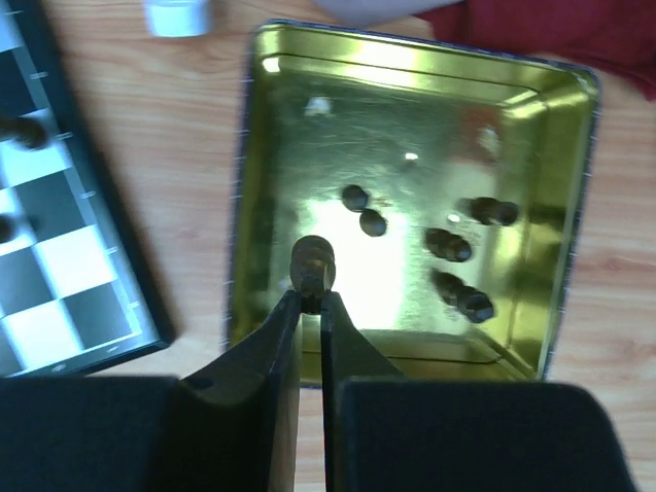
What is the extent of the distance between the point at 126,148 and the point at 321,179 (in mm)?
111

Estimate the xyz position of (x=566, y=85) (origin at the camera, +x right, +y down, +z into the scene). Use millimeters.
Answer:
(122, -81, 222)

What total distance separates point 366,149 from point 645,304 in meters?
0.210

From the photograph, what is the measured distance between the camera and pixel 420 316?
0.892 feet

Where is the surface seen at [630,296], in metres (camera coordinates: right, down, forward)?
(0.197, 0.033, 0.284)

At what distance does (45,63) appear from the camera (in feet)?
0.728

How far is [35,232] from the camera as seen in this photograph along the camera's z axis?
23.3 centimetres

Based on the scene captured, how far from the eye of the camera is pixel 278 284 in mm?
262

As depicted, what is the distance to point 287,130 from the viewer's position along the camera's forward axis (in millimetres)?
249

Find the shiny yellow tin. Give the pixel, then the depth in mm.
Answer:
[558,267], 228 mm

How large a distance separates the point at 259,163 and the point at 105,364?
0.462 ft

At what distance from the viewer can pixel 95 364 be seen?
245 mm

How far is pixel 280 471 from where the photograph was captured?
6.9cm

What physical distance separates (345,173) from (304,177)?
2.4 centimetres

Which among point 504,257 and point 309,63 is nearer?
point 309,63

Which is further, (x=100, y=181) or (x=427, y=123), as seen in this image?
(x=427, y=123)

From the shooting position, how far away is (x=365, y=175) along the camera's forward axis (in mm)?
256

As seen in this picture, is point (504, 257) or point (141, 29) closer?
point (141, 29)
